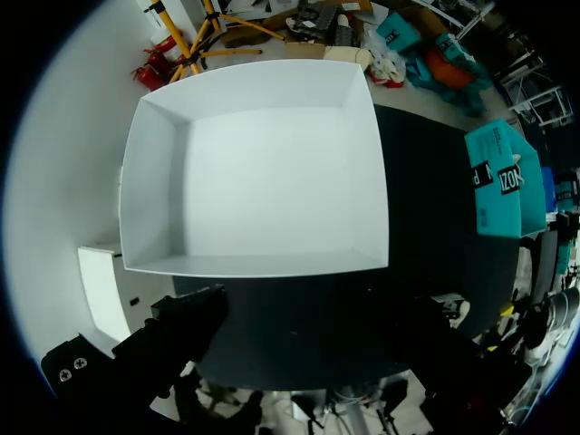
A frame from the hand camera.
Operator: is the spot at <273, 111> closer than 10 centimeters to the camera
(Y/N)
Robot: N
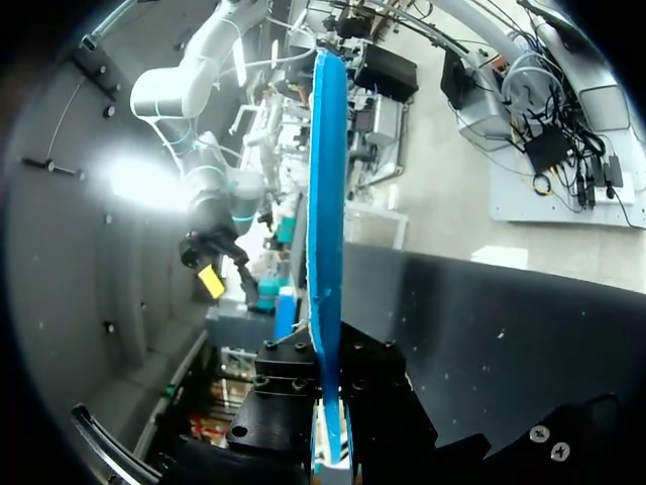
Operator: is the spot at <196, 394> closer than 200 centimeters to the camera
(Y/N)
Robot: N
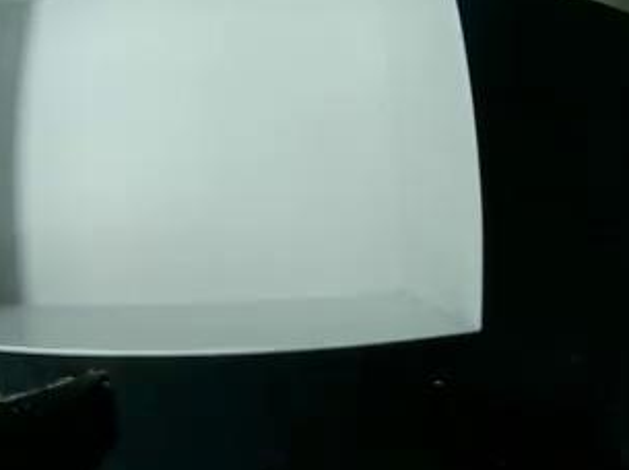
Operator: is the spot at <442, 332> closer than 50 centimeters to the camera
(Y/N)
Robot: Y
